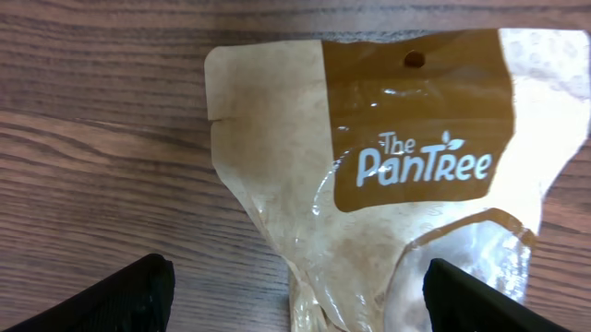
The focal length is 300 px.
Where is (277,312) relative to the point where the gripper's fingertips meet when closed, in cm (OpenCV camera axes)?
(-0.9, 4.5, 6.7)

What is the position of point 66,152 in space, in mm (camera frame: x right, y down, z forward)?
(-107, -7, 137)

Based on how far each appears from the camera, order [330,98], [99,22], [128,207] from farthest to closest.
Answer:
[128,207], [99,22], [330,98]

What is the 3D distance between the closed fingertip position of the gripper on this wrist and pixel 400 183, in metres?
0.05

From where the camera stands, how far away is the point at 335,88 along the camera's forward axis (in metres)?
0.09

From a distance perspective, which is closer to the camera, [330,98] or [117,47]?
[330,98]

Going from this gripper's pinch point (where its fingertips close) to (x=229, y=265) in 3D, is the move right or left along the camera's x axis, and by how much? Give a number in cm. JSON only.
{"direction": "left", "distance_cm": 3.3}

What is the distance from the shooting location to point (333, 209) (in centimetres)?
9.7

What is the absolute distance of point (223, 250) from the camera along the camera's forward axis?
151mm

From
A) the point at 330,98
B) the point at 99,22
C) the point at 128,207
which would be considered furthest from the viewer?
the point at 128,207

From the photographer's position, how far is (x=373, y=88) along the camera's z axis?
0.09m

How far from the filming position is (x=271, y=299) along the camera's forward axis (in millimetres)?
160

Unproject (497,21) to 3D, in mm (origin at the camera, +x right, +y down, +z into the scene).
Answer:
(84, -61, 124)

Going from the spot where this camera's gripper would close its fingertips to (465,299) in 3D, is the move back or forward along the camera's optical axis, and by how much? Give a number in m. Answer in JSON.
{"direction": "back", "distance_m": 0.021}

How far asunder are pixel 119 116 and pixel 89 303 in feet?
0.31

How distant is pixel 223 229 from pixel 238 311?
0.05 m

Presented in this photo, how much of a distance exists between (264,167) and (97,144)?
9.1 centimetres

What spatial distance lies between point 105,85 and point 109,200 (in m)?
0.05

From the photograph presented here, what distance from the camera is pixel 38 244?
15.0 centimetres

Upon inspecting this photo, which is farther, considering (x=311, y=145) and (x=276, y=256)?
(x=276, y=256)

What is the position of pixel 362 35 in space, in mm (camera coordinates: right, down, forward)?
(28, -55, 125)

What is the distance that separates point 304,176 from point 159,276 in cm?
5.3

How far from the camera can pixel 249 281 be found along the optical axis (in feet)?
0.51

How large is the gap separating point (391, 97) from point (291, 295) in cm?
11.2

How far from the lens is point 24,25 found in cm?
12.3

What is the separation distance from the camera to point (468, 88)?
10.1 cm

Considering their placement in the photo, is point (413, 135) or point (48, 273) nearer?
point (413, 135)
